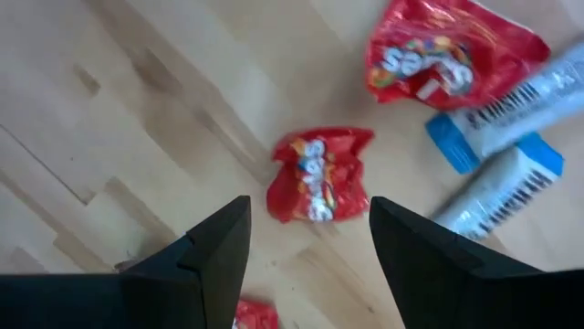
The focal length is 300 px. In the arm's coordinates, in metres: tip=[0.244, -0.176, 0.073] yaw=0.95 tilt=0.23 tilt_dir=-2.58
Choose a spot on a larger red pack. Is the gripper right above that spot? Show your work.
Larger red pack: pixel (448, 55)
Going straight down, the gripper lands at: (332, 166)
Offset right in the picture ≈ 0.054 m
Offset up in the picture ≈ 0.059 m
Picture right, in the arm's axes = (cos(yaw), sin(yaw)) = (cos(0.95), sin(0.95)) = (0.582, 0.813)
Picture up, in the arm's axes = (-sin(yaw), cos(yaw)) = (-0.813, 0.582)
Move = offset right × picture right + offset up × picture up = 0.054 × (0.582, 0.813) + 0.059 × (-0.813, 0.582) = (-0.017, 0.078) m
New position = tip + move = (0.244, -0.176) + (-0.017, 0.078) = (0.227, -0.098) m
Distance to move = √((-0.017)² + 0.078²) = 0.080 m
Lined up (within 0.02 m)? 0.080 ≥ 0.02, so no
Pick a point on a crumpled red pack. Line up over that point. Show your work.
Crumpled red pack: pixel (318, 173)
Going straight down, the gripper lands at: (332, 166)
Offset right in the picture ≈ -0.008 m
Offset up in the picture ≈ -0.003 m
Picture right, in the arm's axes = (cos(yaw), sin(yaw)) = (cos(0.95), sin(0.95)) = (0.582, 0.813)
Picture up, in the arm's axes = (-sin(yaw), cos(yaw)) = (-0.813, 0.582)
Move = offset right × picture right + offset up × picture up = -0.008 × (0.582, 0.813) + (-0.003) × (-0.813, 0.582) = (-0.002, -0.008) m
New position = tip + move = (0.244, -0.176) + (-0.002, -0.008) = (0.242, -0.184) m
Distance to move = √((-0.002)² + (-0.008)²) = 0.008 m
Lined up before the move (within 0.02 m)? 0.008 < 0.02, so yes
